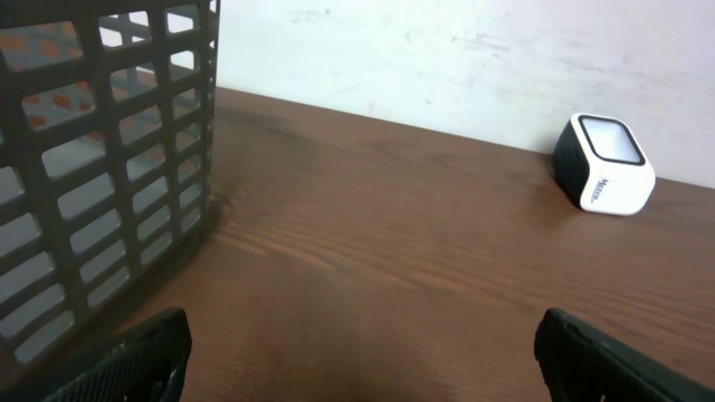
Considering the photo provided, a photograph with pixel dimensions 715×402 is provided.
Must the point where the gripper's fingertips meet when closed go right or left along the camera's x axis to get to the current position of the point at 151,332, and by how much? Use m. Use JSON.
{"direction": "left", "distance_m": 0.045}

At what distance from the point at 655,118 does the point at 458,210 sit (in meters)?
0.371

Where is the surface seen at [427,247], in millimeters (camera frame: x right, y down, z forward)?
(66, 45, 358)

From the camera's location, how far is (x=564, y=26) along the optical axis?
48.5 cm

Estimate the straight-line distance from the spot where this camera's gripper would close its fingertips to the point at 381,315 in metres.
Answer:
0.199

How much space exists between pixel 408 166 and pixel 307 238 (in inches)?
7.74

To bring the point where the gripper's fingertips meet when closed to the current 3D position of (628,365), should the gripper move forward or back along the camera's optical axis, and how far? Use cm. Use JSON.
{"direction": "back", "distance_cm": 3.1}

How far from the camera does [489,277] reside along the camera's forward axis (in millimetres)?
338

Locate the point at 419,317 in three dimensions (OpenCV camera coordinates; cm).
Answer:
(4.7, 9.2, 28.9)

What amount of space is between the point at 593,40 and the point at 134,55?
0.555 meters

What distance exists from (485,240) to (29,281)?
0.357 metres

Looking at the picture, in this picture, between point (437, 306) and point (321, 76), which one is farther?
point (321, 76)

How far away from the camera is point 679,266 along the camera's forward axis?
1.300 feet

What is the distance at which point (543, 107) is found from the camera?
54.9 centimetres

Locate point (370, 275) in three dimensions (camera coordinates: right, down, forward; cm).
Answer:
(0.9, 6.4, 31.7)

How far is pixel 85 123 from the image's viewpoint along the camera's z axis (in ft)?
0.497

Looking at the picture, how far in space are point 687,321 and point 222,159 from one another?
19.75 inches

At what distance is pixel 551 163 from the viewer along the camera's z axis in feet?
1.835

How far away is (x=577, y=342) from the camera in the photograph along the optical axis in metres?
0.078

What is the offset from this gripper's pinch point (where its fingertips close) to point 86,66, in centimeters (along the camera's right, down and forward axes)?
(-10.8, -8.8, 4.8)

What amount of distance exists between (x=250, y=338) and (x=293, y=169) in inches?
8.96

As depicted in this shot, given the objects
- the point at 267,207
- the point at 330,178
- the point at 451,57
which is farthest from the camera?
the point at 451,57

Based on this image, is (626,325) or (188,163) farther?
(626,325)

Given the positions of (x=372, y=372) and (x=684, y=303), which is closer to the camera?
(x=372, y=372)

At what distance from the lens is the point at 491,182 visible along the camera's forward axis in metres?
0.482

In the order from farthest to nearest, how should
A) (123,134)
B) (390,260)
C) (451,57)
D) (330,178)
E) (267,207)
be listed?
(451,57)
(330,178)
(267,207)
(390,260)
(123,134)

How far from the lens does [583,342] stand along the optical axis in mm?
76
